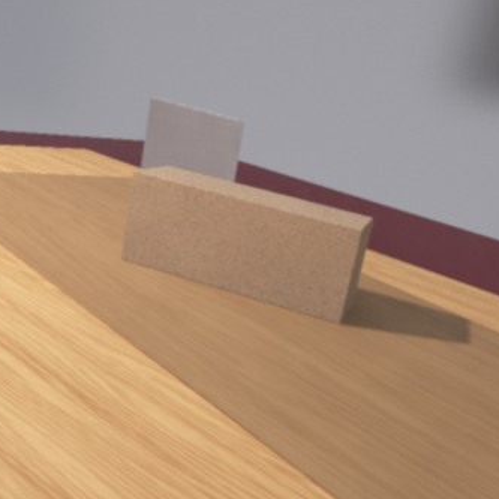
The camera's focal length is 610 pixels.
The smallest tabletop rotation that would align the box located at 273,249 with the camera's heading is 73°.
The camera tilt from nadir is 75°.
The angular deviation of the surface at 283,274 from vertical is 0°.
